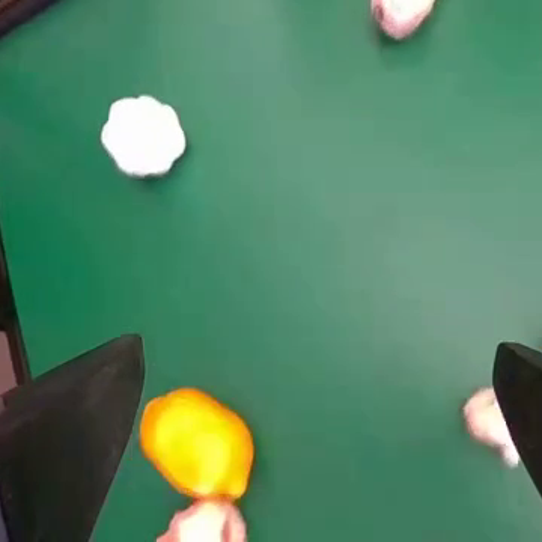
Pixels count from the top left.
> What's the along-axis gap between the gripper tips and the small garlic bulb near <485, 423>? Report lengths in mm. Number only.
117
> How far is the white bulb near <145, 142> from the end effector fingertips? Report lengths in mm. Number only.
290
> Is the small garlic bulb near <485, 423> positioned to the left or right of the gripper in this frame?
right
